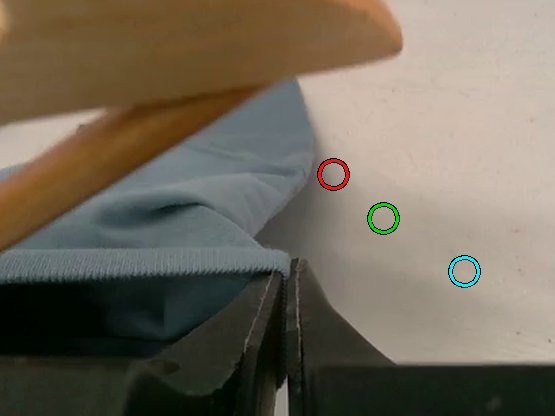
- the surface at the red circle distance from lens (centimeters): 33.0
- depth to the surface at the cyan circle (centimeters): 26.7
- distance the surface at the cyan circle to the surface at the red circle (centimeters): 10.3
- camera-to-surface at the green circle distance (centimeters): 30.1
